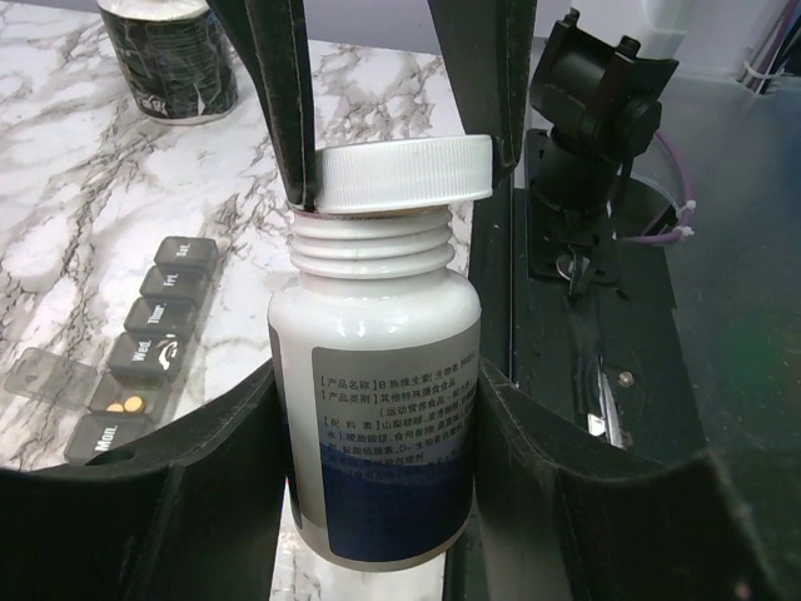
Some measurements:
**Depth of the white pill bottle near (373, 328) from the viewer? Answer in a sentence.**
I'd say 0.096 meters.

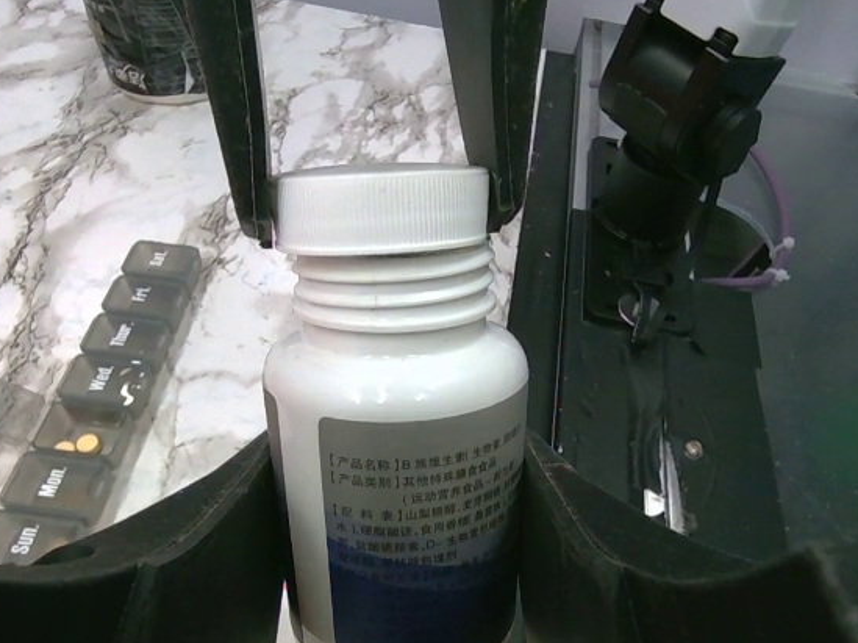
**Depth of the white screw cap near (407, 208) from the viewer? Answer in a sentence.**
I'd say 0.090 meters.

